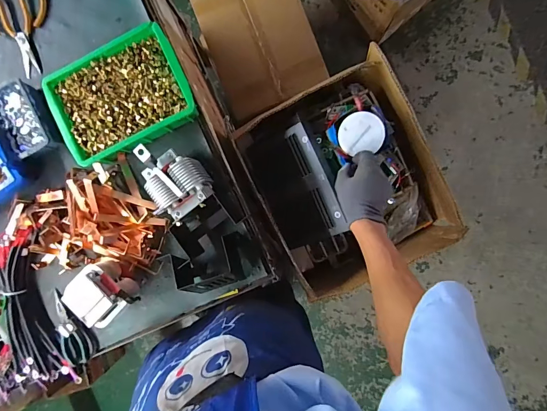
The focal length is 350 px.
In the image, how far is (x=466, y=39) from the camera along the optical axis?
4.393 feet

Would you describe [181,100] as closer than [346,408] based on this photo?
No

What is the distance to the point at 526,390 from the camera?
4.551 ft

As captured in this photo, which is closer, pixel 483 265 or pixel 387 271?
pixel 387 271

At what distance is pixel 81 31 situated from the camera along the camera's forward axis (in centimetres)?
69.4

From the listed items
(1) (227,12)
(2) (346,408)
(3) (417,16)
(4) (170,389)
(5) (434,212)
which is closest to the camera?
(2) (346,408)

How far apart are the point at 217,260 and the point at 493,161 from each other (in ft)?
3.981

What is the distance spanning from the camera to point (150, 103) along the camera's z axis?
0.637 metres

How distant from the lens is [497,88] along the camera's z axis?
1351 millimetres

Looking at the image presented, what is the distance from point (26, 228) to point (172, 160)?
346mm

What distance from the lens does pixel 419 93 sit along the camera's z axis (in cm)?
138.0

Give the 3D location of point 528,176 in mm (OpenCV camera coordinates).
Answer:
(987, -113, 1389)

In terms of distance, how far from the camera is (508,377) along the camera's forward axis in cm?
139.4

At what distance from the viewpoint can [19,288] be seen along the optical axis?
0.690 m

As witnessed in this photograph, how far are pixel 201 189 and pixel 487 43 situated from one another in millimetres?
1307

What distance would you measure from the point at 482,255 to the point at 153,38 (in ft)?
4.496

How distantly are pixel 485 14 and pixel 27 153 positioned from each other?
1.542 metres

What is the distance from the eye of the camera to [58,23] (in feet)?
2.286

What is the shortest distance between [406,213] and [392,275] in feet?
1.228

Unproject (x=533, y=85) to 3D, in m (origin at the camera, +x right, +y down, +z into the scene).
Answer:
(0.971, -0.446, 1.339)

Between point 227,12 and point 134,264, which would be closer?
point 134,264

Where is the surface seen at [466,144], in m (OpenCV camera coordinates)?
(0.737, -0.234, 1.361)

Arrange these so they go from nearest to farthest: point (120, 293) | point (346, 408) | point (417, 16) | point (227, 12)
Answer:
point (346, 408) → point (120, 293) → point (227, 12) → point (417, 16)
